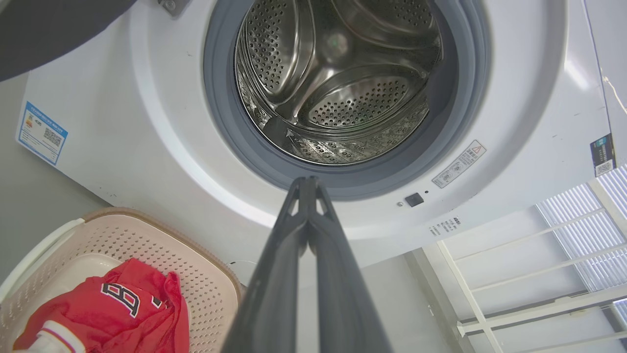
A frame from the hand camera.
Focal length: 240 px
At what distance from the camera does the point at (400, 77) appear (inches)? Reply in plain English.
From the lens, the point at (400, 77) is about 25.5 in away.
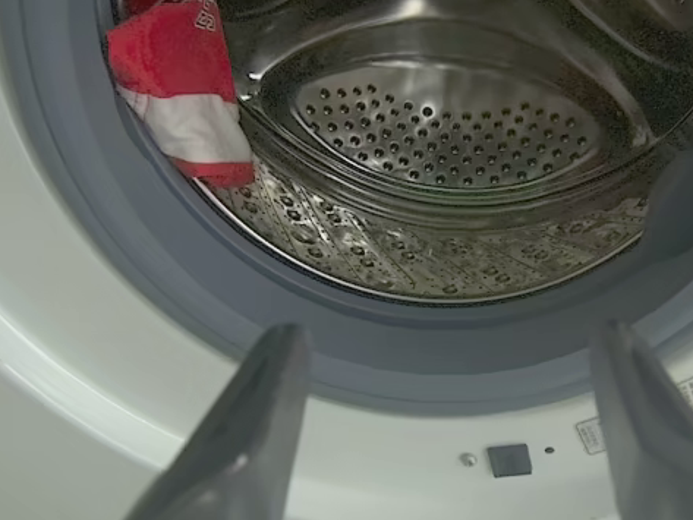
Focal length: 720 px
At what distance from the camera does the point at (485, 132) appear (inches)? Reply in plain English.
From the lens, the point at (485, 132) is about 27.9 in away.
